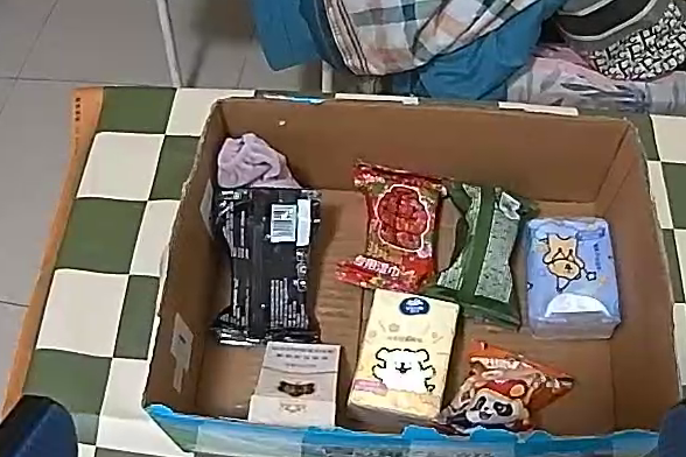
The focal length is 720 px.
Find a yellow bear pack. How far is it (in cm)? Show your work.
Pixel: (406, 364)
Edge pixels: (359, 346), (448, 365)
Span in the image = sqrt((448 - 359)^2 + (365 - 346)^2) = 91 px
True span: about 6.3 cm
Depth = focal length * true span / span in the image = 720 * 6.3 / 91 = 49.8 cm
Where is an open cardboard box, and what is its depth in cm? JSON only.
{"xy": [645, 239], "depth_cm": 48.5}
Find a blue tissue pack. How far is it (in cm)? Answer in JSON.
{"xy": [572, 276], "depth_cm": 53.0}
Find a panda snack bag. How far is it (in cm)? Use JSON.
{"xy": [505, 391], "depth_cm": 45.7}
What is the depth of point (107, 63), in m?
1.635
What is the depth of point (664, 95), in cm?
117.0
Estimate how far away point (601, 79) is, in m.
1.179
